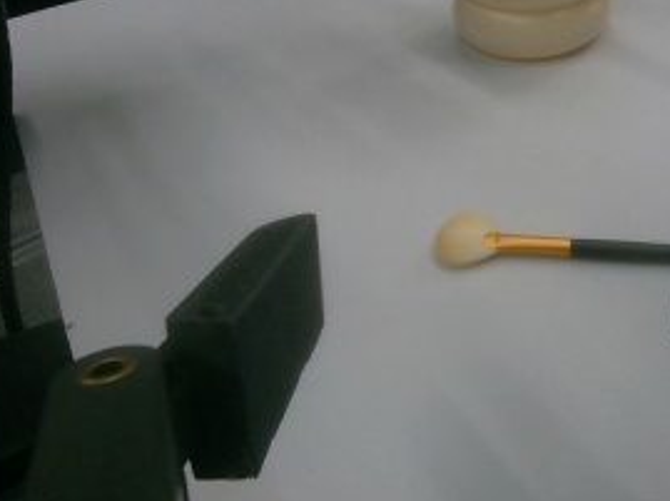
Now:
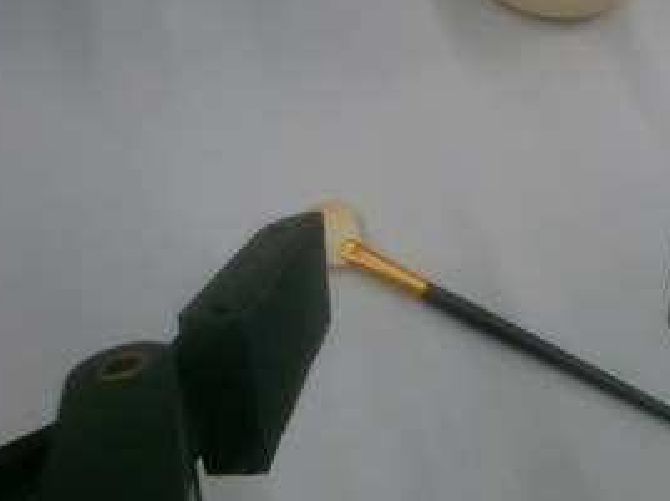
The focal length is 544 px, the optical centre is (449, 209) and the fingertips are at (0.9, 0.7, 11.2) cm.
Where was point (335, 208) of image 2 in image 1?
[465, 215]
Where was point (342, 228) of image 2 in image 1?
[478, 226]
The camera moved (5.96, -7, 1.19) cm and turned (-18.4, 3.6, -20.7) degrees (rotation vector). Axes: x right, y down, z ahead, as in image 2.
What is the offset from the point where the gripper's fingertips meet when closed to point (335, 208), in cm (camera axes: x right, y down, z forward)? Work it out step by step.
Same point in image 1: (465, 215)
Lens distortion: small
With the camera's turn undone = (465, 215) rotated by (18.4, -3.6, 20.7) degrees = (460, 38)
Parallax in y = 38 - 208 = -170 px
Pixels from centre = 38 - 209 = -171 px
Depth = (focal length * move down - pixels from centre * move ahead) / parallax = (544 * (-7) - (-171) * 1.19) / (-170) = (-3808 - (-203.49)) / (-170) = -3604.51 / (-170) = 21.2 cm
Right of the camera = (x - centre x) * depth / focal length = (335 - 449) * 21.2 / 544 = -4.4 cm
Down from the camera = (y - centre y) * depth / focal length = (208 - 209) * 21.2 / 544 = 0.0 cm
Offset = (right, down, depth) - fingertips = (-4.4, 0.0, 21.2) - (0.9, 0.7, 11.2) = (-5.3, -0.7, 10.0) cm
Is that point where the fingertips would close? no
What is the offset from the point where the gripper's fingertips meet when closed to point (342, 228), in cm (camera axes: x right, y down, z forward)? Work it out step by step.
Same point in image 1: (478, 226)
Lens distortion: small
With the camera's turn undone = (478, 226) rotated by (18.4, -3.6, 20.7) degrees = (469, 54)
Parallax in y = 54 - 228 = -174 px
Pixels from centre = 54 - 209 = -155 px
Depth = (focal length * move down - pixels from centre * move ahead) / parallax = (544 * (-7) - (-155) * 1.19) / (-174) = (-3808 - (-184.45)) / (-174) = -3623.55 / (-174) = 20.8 cm
Right of the camera = (x - centre x) * depth / focal length = (342 - 449) * 20.8 / 544 = -4.1 cm
Down from the camera = (y - centre y) * depth / focal length = (228 - 209) * 20.8 / 544 = 0.7 cm
Offset = (right, down, depth) - fingertips = (-4.1, 0.7, 20.8) - (0.9, 0.7, 11.2) = (-5.0, 0.0, 9.6) cm
Is that point where the fingertips would close? no
